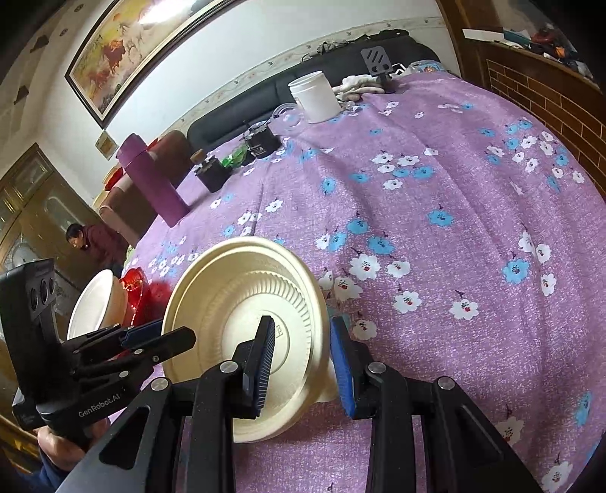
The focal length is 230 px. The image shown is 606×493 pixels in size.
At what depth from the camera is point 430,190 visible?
20.7 cm

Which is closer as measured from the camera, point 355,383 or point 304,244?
point 355,383

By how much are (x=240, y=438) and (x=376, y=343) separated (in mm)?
105

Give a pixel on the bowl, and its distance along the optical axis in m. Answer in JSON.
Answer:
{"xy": [242, 303], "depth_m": 0.193}

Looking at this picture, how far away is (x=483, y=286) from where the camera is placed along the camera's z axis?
5.17 inches

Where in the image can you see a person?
(95, 243)

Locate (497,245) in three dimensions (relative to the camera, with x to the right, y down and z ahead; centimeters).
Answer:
(16.2, -1.3, 13.8)

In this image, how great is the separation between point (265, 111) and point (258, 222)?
1370 mm

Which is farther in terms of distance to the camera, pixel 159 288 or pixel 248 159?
pixel 248 159

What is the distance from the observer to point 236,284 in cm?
19.4

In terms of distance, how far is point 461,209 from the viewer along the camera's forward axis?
0.18 metres

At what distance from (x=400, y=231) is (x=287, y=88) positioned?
1.42 meters

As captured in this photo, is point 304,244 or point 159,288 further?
point 159,288

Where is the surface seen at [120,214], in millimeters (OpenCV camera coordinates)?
(-1071, -284, 1074)

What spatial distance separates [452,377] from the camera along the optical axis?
4.30 inches

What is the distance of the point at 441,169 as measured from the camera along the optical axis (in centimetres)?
21.4

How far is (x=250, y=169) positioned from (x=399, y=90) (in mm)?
385

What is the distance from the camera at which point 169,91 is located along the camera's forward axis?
1263 mm

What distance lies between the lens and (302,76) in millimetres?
1099
